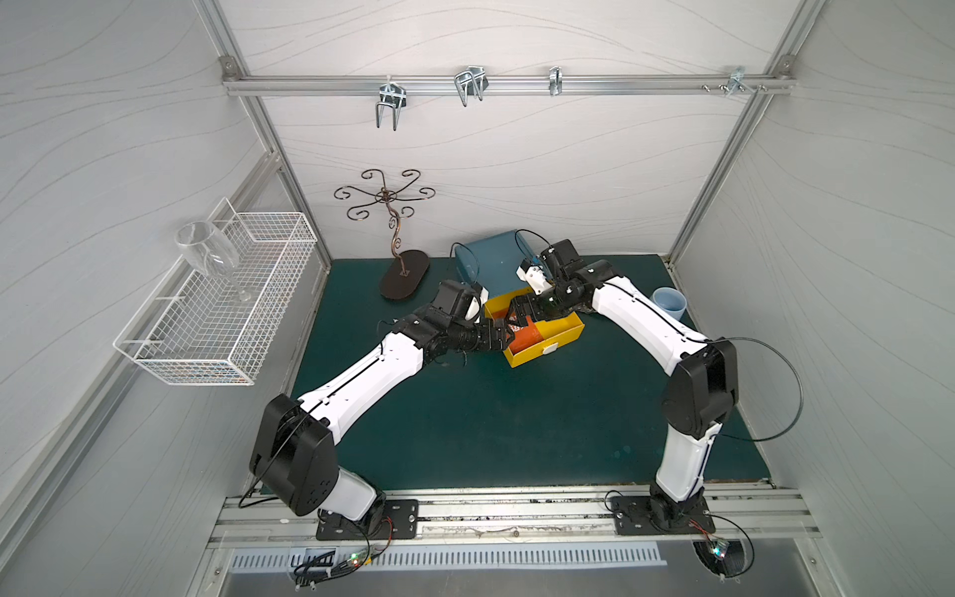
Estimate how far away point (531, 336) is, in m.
0.871
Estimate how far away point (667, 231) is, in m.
1.189
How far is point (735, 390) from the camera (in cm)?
52.4
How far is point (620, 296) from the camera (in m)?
0.594
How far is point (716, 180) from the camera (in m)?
1.018
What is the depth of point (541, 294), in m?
0.784
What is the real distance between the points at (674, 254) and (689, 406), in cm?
87.4
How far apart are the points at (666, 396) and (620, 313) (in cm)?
13.7
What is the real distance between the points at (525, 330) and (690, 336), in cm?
40.8
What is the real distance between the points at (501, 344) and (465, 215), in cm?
52.7
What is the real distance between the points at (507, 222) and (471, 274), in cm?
34.9
